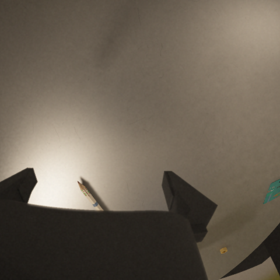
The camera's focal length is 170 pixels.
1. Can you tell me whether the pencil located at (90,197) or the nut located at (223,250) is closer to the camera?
The pencil.
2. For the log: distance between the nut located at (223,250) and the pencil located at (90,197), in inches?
About 13.0 in.
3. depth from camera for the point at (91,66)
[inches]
About 5.0 in.
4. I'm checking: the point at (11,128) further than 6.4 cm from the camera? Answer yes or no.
Yes.
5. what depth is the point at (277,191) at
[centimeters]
About 22.8 cm.
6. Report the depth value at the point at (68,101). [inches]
About 5.5 in.
